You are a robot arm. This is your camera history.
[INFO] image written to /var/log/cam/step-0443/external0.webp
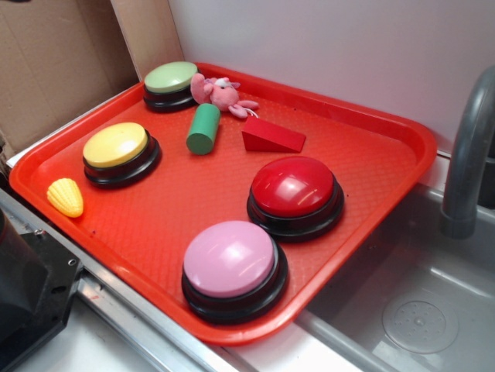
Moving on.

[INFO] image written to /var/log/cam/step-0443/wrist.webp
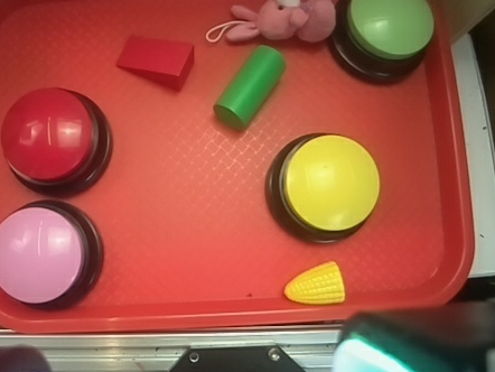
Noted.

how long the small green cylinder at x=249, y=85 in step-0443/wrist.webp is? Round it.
Approximately 7 cm.

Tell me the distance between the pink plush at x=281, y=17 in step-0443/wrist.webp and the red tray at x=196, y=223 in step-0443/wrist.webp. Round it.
Approximately 18 cm.

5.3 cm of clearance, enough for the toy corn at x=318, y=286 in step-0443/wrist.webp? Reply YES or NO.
YES.

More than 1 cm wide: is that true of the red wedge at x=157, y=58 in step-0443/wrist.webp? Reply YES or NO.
YES.

